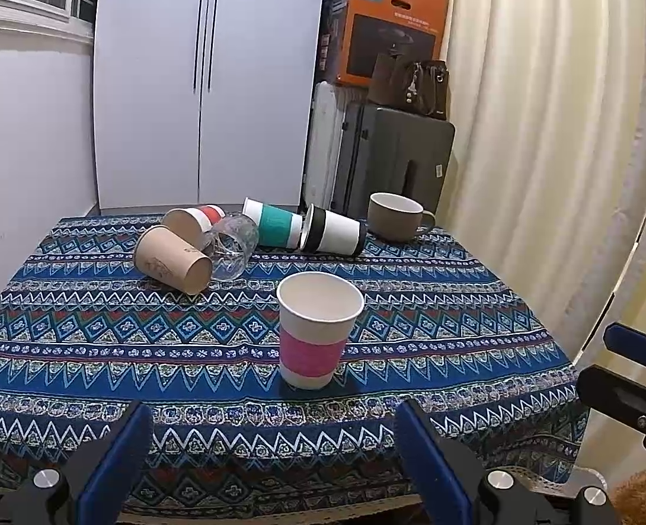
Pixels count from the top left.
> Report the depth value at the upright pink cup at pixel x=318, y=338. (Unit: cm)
Approximately 29.1 centimeters.
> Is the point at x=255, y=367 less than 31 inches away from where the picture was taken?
Yes.
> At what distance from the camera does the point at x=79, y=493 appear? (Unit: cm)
Approximately 5.6 centimeters.
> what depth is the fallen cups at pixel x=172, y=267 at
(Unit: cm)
Approximately 40.2 centimeters.
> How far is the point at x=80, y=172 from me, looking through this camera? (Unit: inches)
Approximately 51.6 inches.
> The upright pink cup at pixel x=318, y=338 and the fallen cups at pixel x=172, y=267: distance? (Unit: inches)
Approximately 8.3 inches.
